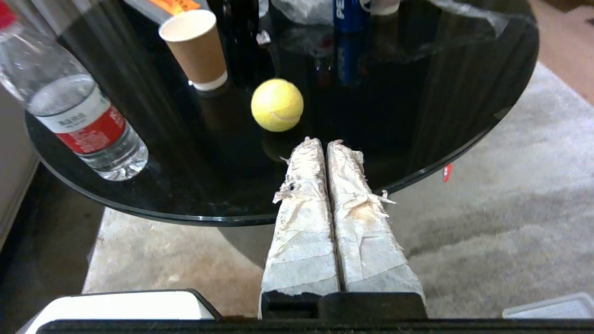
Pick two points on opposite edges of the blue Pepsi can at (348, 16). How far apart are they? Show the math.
Physical size ~ 6.2 cm
Edges: (333, 16), (369, 16)
Size in the image = 369 - 333 = 36 px
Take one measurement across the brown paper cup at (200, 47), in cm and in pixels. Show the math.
Physical size ~ 7.0 cm
Edges: (178, 63), (218, 36)
Size in the image = sqrt((218 - 178)**2 + (63 - 36)**2) = 48 px
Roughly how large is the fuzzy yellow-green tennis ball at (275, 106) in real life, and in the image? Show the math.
Physical size ~ 6.4 cm
Edges: (266, 129), (287, 81)
Size in the image = sqrt((287 - 266)**2 + (129 - 81)**2) = 52 px
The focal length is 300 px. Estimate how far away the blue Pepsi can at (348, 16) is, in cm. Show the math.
Depth = focal length * physical size / size in the image = 300 * 6.2 / 36 = 51.7 cm
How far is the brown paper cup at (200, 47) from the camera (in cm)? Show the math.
Depth = focal length * physical size / size in the image = 300 * 7.0 / 48 = 43.8 cm
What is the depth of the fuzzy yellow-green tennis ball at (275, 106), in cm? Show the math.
Depth = focal length * physical size / size in the image = 300 * 6.4 / 52 = 36.9 cm
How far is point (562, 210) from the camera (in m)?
0.722
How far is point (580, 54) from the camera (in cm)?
105.1
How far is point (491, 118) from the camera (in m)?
0.371
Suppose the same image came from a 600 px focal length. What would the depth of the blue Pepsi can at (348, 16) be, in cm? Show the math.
Depth = focal length * physical size / size in the image = 600 * 6.2 / 36 = 103.3 cm
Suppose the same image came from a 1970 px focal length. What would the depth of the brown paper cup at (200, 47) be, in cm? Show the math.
Depth = focal length * physical size / size in the image = 1970 * 7.0 / 48 = 287.3 cm
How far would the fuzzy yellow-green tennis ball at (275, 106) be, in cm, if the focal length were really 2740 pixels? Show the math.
Depth = focal length * physical size / size in the image = 2740 * 6.4 / 52 = 337.2 cm
